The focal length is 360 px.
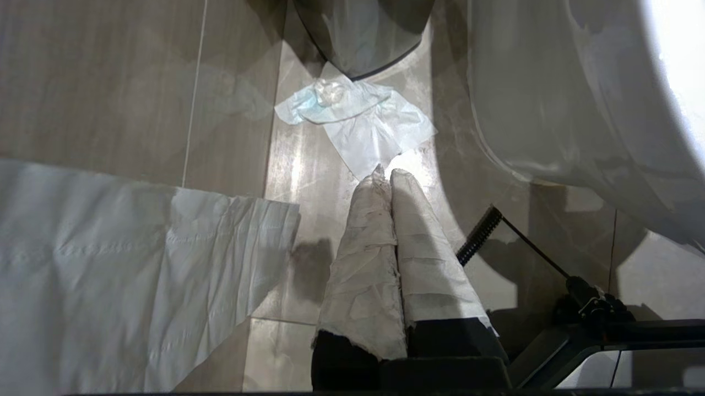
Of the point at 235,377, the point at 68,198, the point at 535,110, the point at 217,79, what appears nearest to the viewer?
the point at 68,198

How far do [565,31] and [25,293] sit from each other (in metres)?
0.394

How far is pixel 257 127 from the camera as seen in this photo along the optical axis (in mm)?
582

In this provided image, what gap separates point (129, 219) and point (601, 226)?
2.462 ft

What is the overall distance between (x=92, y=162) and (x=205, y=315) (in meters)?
0.140

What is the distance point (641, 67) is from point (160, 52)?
0.366 meters

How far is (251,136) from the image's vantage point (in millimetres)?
557

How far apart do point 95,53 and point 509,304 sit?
67.7cm

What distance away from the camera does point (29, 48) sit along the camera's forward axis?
0.659ft

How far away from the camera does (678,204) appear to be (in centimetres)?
22.2

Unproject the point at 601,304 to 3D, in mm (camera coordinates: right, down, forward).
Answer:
(334, 135, 456)

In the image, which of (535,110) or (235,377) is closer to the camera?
(535,110)

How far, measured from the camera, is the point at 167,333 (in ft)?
0.579

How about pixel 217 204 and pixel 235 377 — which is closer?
pixel 217 204

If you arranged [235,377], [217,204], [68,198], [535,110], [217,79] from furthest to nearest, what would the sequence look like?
[235,377], [535,110], [217,79], [217,204], [68,198]

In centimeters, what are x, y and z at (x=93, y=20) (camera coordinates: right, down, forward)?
(-17.3, -12.4, 24.0)

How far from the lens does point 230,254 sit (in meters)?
0.242

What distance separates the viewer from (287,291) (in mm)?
630

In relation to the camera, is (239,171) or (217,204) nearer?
(217,204)

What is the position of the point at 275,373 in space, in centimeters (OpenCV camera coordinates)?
(-13.4, 31.5, 64.6)

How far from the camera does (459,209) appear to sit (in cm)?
64.4

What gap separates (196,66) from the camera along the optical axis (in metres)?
0.374

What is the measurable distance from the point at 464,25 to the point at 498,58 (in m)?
0.161
